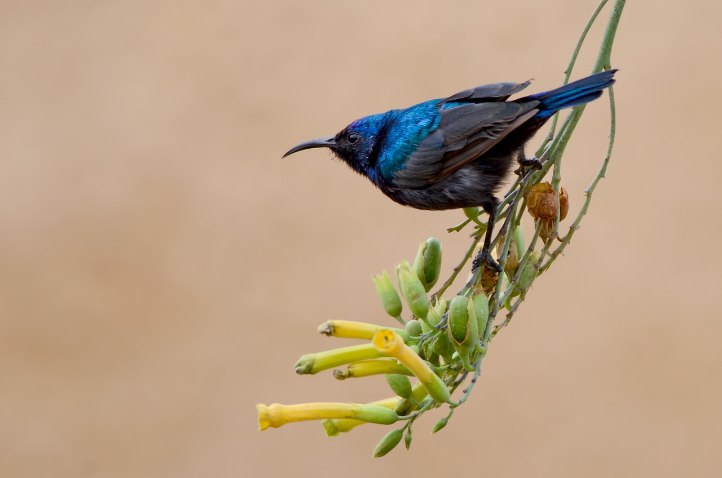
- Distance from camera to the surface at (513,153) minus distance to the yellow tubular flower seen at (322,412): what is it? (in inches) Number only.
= 3.3
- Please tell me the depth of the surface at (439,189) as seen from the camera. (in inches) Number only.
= 14.4
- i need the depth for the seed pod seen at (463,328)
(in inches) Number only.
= 10.6
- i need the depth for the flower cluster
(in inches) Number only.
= 10.2
